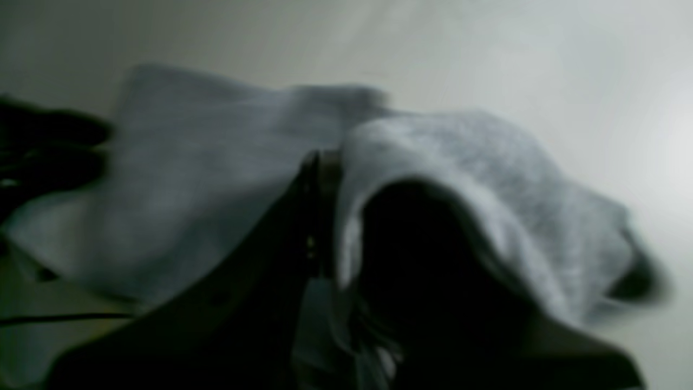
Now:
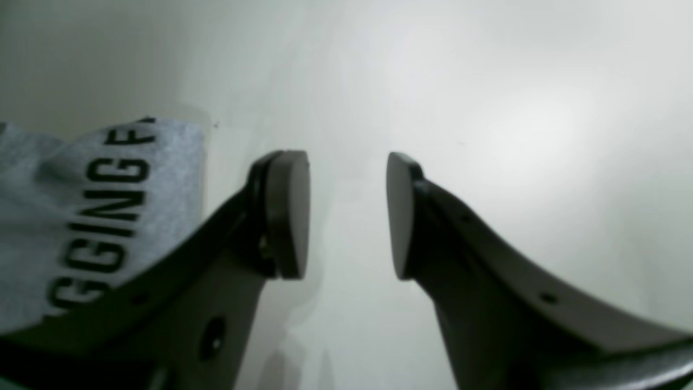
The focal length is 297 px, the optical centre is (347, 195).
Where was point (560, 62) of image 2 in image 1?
out of view
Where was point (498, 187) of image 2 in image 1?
out of view
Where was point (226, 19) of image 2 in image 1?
out of view
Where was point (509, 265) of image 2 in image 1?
on the gripper
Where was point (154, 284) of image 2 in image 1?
on the gripper
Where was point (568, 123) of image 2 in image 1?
out of view
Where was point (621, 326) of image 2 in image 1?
on the gripper
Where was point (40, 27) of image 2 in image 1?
out of view
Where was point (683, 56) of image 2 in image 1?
out of view
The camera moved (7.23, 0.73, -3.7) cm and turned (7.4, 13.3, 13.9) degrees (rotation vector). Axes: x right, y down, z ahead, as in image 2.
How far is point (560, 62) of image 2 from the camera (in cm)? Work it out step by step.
Match in image 1: out of view, so can't triangulate
Depth by eye ~ 29.0 cm
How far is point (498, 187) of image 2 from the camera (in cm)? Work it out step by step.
Match in image 1: out of view, so can't triangulate
Depth by eye ~ 26.0 cm
